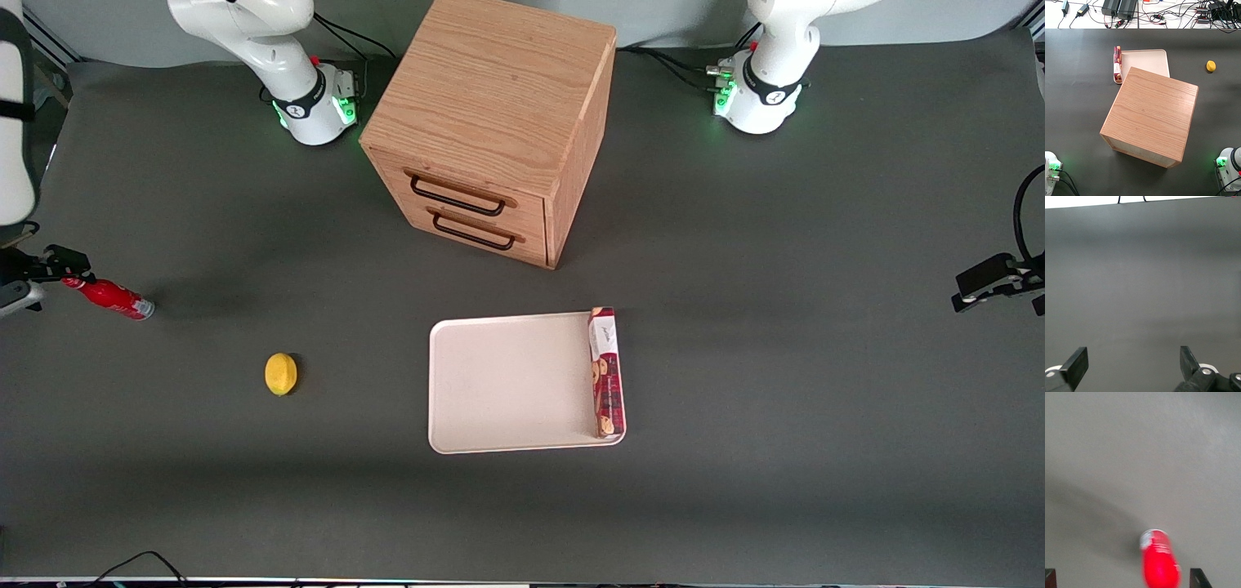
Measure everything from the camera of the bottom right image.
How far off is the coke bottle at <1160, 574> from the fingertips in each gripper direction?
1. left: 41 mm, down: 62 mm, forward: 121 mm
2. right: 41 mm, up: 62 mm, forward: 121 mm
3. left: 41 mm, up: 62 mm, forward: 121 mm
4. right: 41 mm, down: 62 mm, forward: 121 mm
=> 4.
